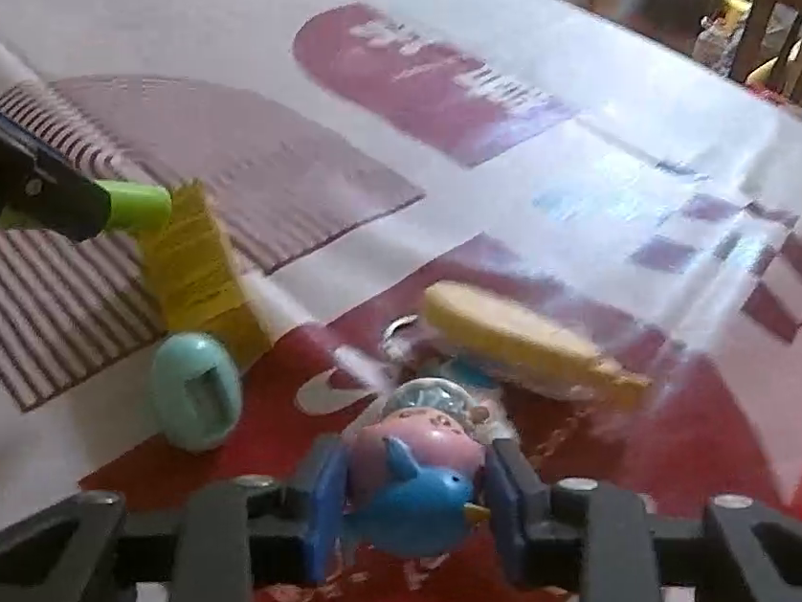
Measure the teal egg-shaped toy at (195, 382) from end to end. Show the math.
Physical size: about 3.8 cm
Edge pixels: (195, 332), (195, 452)
Size in pixels = 452 - 332 = 120 px
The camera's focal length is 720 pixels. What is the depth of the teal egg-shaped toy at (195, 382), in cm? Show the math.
Distance from the camera = focal length * physical size / size in pixels = 720 * 3.8 / 120 = 22.8 cm
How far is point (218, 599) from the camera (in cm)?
6.6
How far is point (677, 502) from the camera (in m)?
0.238
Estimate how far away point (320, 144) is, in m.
0.382
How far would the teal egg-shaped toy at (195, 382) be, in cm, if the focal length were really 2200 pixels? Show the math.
Distance from the camera = focal length * physical size / size in pixels = 2200 * 3.8 / 120 = 69.7 cm
